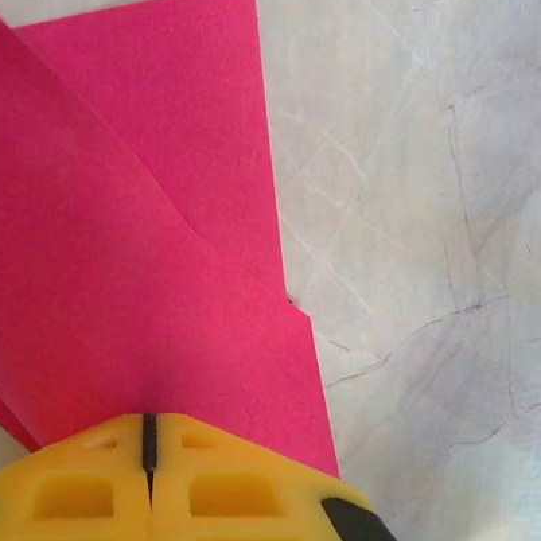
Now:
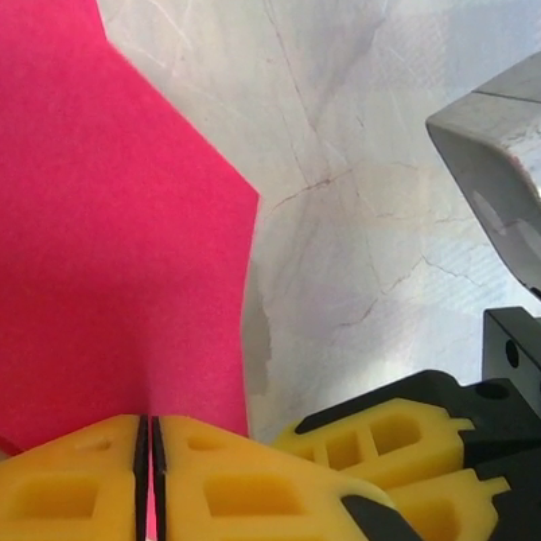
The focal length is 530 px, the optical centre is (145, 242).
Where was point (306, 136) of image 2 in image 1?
[465, 264]
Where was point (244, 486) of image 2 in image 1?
moved
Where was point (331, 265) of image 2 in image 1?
[464, 386]
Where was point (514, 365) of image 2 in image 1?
out of view
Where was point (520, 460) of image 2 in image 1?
out of view
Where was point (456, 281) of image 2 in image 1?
out of view
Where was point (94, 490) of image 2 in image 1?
on the gripper
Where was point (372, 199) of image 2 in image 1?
[523, 324]
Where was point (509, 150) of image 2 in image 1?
out of view
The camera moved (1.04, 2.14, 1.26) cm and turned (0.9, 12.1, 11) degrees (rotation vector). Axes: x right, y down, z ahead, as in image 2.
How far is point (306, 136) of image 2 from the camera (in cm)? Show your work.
In image 1: (465, 264)
Lens distortion: small
With the camera's turn undone = (465, 264) rotated by (-0.9, -12.1, -11) degrees = (328, 224)
Shift in y = 224 - 136 = 88 px
Pixels from centre = 224 - 242 = -18 px
Depth = (focal length × move down - pixels from centre × move ahead) / shift = (530 × 2.14 - (-18) × 1.26) / 88 = (1134.2 - (-22.68)) / 88 = 1156.88 / 88 = 13.1 cm
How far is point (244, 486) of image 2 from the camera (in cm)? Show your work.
In image 1: it moved, so can't triangulate
Depth by eye ≈ 7.0 cm
